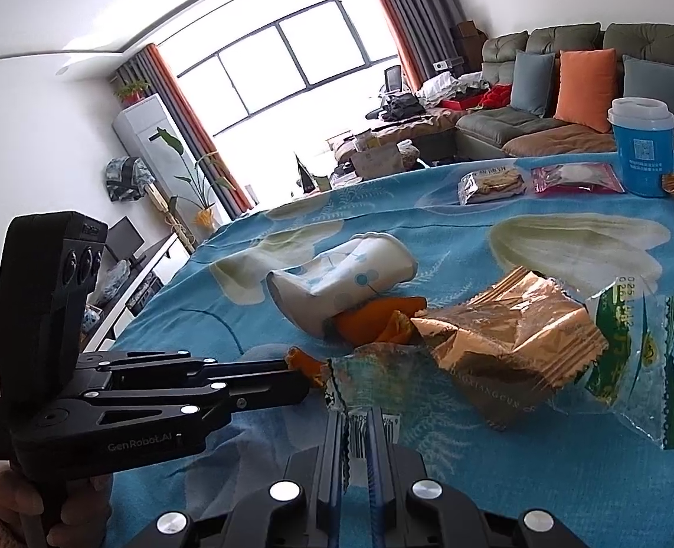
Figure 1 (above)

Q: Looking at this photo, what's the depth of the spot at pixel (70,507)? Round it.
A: 4 inches
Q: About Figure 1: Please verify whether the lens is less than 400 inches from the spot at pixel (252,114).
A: yes
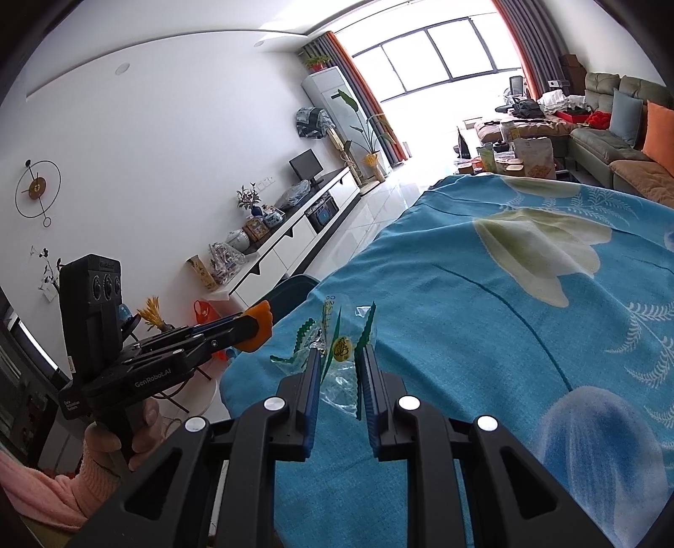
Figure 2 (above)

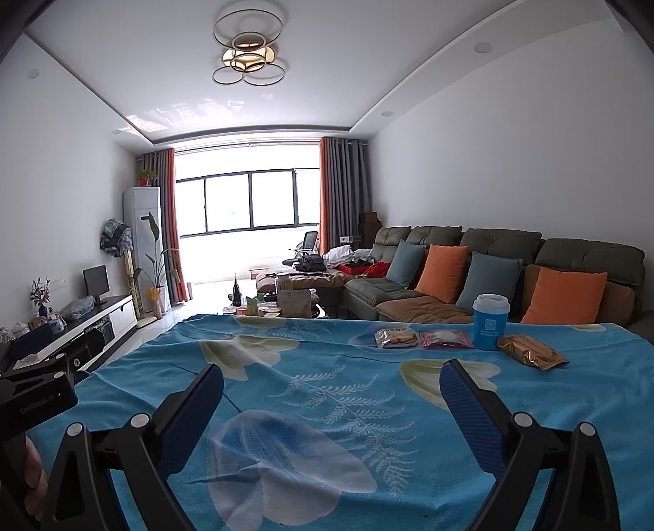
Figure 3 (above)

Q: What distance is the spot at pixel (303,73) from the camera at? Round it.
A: 81 inches
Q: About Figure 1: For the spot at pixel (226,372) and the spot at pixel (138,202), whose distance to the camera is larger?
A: the spot at pixel (138,202)
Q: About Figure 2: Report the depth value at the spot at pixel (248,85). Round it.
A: 81 inches
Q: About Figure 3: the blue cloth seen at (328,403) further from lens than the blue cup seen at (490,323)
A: no
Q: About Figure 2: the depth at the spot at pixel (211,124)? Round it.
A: 70 inches
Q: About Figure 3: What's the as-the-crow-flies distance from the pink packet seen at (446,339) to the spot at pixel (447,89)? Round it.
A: 105 inches
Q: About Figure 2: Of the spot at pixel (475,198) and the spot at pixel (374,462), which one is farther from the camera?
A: the spot at pixel (475,198)
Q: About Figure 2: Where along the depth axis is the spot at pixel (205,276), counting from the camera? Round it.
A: 66 inches
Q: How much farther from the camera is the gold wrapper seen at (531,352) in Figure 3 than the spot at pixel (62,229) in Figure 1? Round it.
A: 7 inches
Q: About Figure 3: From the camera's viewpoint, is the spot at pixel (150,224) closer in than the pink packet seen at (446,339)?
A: no
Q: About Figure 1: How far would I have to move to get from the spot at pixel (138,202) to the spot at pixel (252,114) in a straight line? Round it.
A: 92 inches
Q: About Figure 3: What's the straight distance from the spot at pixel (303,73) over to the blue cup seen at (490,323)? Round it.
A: 103 inches
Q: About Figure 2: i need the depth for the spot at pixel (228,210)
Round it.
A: 77 inches
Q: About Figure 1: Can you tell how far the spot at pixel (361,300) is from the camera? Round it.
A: 8 inches
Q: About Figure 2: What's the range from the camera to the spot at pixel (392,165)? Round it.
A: 134 inches
